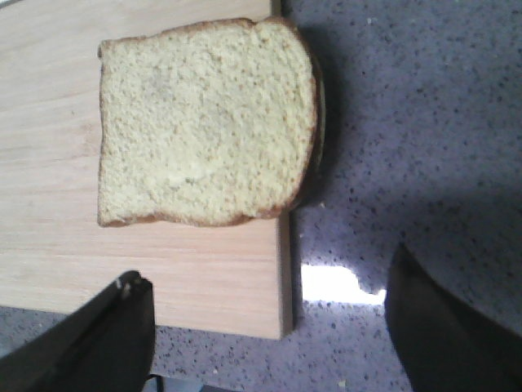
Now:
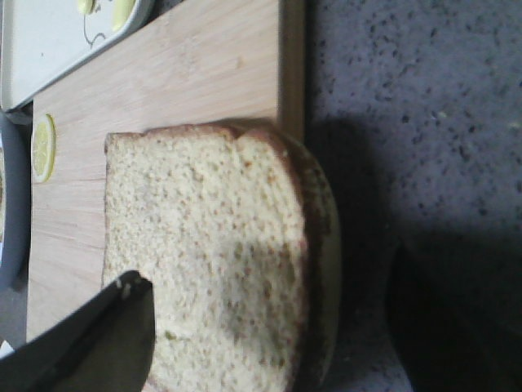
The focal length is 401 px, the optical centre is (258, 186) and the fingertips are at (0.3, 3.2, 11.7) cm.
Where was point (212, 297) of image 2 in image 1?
[236, 136]
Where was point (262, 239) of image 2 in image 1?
[279, 86]
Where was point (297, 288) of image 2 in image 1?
[308, 108]
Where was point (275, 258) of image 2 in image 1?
[290, 95]
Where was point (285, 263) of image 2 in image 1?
[298, 97]
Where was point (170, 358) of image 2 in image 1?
[196, 192]
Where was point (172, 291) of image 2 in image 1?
[194, 145]
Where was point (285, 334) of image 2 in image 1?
[301, 138]
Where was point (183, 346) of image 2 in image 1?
[210, 178]
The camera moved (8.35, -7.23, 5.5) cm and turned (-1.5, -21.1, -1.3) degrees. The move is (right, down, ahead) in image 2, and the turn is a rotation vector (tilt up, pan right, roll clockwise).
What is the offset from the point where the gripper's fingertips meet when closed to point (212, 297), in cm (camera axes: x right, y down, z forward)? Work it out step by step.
Match in image 1: (236, 136)
Lens distortion: small
Without the rotation = (236, 136) rotated by (1.5, 21.1, 1.3) degrees = (390, 124)
Shift in x = 390 - 212 = 178 px
Pixels from centre = 390 - 258 = 132 px
Depth = (focal length × move right - pixels from centre × move ahead) / shift = (401 × 8.35 - 132 × 5.5) / 178 = (3348.35 - 726) / 178 = 2622.35 / 178 = 14.7 cm
Right of the camera = (x - centre x) × depth / focal length = (212 - 258) × 14.7 / 401 = -1.7 cm
Down from the camera = (y - centre y) × depth / focal length = (297 - 186) × 14.7 / 401 = 4.1 cm
From the fingertips = (right, down, depth) - fingertips = (-1.7, 4.1, 14.7) - (0.3, 3.2, 11.7) = (-2.0, 0.9, 3.0) cm
Would closing now pinch that exact spot? no
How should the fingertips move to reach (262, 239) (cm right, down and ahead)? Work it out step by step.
Match in image 1: (279, 86)
Lens distortion: small
Without the rotation = (279, 86) rotated by (1.5, 21.1, 1.3) degrees = (441, 67)
Shift in x = 441 - 262 = 179 px
Pixels from centre = 441 - 258 = 183 px
Depth = (focal length × move right - pixels from centre × move ahead) / shift = (401 × 8.35 - 183 × 5.5) / 179 = (3348.35 - 1006.5) / 179 = 2341.85 / 179 = 13.1 cm
Right of the camera = (x - centre x) × depth / focal length = (262 - 258) × 13.1 / 401 = 0.1 cm
Down from the camera = (y - centre y) × depth / focal length = (239 - 186) × 13.1 / 401 = 1.7 cm
From the fingertips = (right, down, depth) - fingertips = (0.1, 1.7, 13.1) - (0.3, 3.2, 11.7) = (-0.2, -1.5, 1.4) cm
Would closing now pinch that exact spot? no
